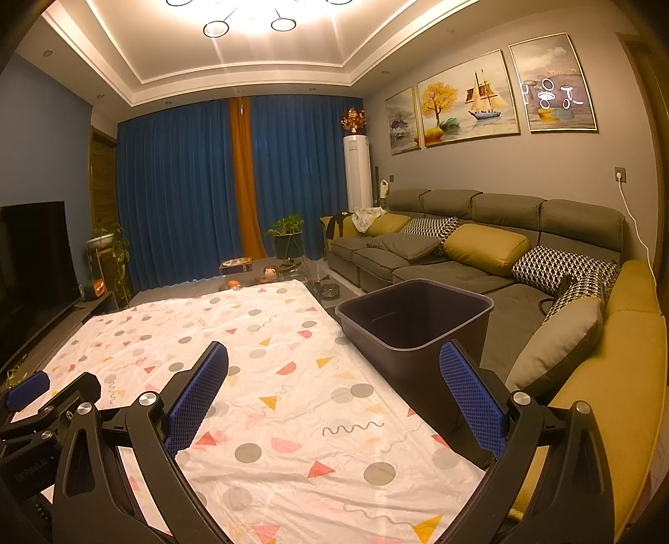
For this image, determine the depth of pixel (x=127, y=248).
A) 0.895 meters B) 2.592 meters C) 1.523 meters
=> B
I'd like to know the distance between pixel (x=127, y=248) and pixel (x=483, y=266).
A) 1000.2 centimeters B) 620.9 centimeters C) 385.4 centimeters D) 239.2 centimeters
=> C
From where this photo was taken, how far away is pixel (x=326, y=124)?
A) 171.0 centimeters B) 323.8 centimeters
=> B
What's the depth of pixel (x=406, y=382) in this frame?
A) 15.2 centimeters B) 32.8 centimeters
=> B
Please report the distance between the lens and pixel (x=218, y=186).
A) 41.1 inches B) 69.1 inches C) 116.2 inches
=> C
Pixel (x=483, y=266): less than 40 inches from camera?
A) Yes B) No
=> B
